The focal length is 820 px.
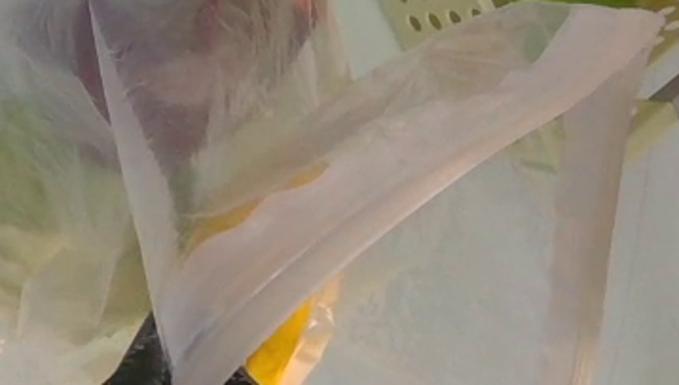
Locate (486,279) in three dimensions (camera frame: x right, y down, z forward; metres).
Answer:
(0.076, 0.047, 0.457)

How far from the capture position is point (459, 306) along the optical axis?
45.1 cm

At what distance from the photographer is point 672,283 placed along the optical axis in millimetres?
525

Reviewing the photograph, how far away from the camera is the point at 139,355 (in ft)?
0.370

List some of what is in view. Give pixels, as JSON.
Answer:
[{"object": "zip-top bag", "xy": [446, 105]}]

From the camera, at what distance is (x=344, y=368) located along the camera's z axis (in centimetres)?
42.1

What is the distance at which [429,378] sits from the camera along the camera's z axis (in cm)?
44.6

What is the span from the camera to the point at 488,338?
46.2 cm

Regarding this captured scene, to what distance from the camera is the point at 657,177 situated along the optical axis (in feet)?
1.666

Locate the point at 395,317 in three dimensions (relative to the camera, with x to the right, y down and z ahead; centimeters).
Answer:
(2.7, 6.5, 43.2)

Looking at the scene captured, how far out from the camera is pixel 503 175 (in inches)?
17.87
